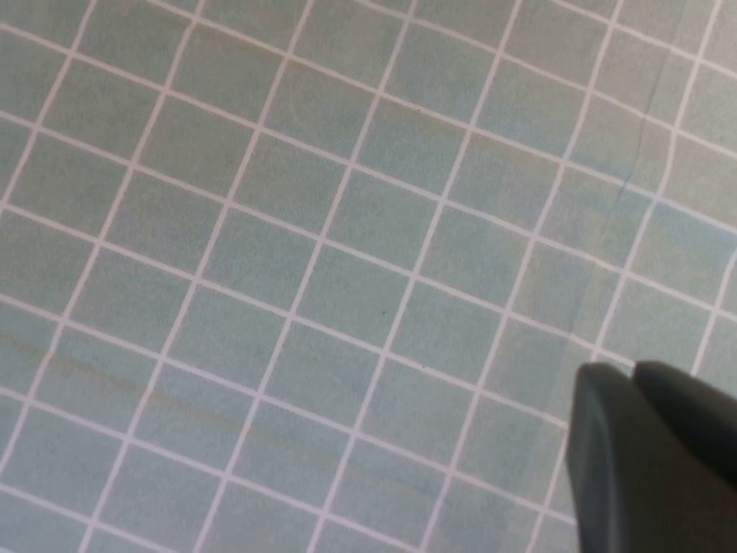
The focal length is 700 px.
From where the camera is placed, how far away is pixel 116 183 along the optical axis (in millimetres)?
354

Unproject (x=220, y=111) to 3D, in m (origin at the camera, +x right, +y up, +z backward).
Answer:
(-0.075, 0.093, -0.362)

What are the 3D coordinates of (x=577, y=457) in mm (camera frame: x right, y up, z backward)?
(35, -28, -118)

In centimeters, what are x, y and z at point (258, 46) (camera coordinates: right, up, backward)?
(-5.7, 12.8, -36.8)

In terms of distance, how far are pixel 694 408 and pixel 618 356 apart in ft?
0.883

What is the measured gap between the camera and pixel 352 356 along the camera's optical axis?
347mm

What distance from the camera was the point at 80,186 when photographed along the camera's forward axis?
35.2 centimetres

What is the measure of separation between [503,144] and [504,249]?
5.6 centimetres

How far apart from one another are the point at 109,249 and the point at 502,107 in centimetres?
21.4

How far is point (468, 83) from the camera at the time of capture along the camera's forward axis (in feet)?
1.215

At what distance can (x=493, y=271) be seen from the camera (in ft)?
1.174

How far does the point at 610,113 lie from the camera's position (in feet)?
1.218

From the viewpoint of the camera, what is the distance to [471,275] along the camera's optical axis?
35.7 cm

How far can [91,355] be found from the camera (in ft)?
1.116

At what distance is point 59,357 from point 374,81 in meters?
0.211

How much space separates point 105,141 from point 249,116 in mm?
73

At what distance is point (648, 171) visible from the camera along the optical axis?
36.8 centimetres

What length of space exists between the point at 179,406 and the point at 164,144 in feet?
0.434
